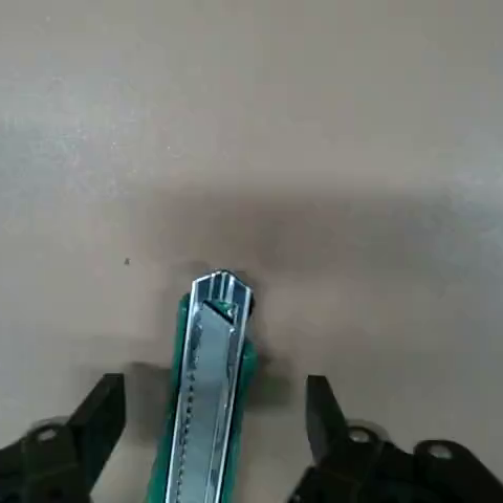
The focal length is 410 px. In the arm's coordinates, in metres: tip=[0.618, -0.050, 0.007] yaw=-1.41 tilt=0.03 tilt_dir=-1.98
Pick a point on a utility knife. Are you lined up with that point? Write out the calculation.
Utility knife: pixel (208, 387)
Spot straight below the gripper: (217, 389)
Offset right in the image ≈ -0.003 m
Offset up in the image ≈ 0.006 m
Image right, in the arm's axes = (cos(yaw), sin(yaw)) = (cos(-1.41), sin(-1.41)) = (0.160, -0.987)
Image up, in the arm's axes = (-sin(yaw), cos(yaw)) = (0.987, 0.160)
Move = offset right × image right + offset up × image up = -0.003 × (0.160, -0.987) + 0.006 × (0.987, 0.160) = (0.005, 0.004) m
New position = tip + move = (0.618, -0.050) + (0.005, 0.004) = (0.623, -0.046) m
Length of the move = √(0.005² + 0.004²) = 0.006 m
Lined up (within 0.02 m)? 0.006 < 0.02, so yes
